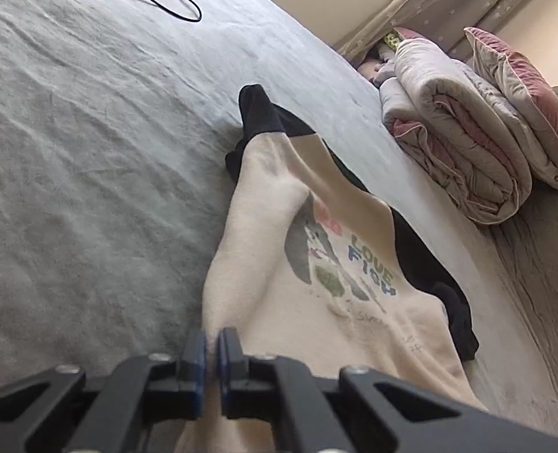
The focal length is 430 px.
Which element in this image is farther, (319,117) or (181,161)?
(319,117)

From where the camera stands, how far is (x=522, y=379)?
666 millimetres

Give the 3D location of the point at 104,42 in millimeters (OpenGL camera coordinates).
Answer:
(-170, 189, -377)

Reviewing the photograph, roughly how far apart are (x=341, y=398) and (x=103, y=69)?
0.36m

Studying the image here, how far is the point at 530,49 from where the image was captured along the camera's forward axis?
1833 mm

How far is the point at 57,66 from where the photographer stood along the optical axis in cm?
30.1

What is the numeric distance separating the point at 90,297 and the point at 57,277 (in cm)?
2.0

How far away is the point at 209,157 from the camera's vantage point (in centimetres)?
37.1

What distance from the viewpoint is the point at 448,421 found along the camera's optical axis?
6.9cm

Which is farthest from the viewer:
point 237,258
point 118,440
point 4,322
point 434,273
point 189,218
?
point 434,273

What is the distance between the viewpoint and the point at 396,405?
8.4 cm

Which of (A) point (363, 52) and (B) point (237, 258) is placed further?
(A) point (363, 52)

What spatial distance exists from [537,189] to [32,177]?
1.41m

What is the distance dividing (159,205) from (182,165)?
6.1 centimetres

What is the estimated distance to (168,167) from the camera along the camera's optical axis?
313 mm

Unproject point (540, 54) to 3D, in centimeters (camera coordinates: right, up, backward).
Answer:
(136.7, 85.6, -174.0)

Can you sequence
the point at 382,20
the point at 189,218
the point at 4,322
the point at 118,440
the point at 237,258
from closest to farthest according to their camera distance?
the point at 118,440 → the point at 4,322 → the point at 237,258 → the point at 189,218 → the point at 382,20

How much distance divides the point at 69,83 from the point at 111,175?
4.08 inches

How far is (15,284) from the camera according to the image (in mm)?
169

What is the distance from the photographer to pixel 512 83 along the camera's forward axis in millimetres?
1079

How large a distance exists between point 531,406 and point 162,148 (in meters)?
0.75

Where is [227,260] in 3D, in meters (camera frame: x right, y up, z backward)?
(-0.028, -0.019, -0.231)

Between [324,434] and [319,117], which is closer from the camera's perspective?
[324,434]
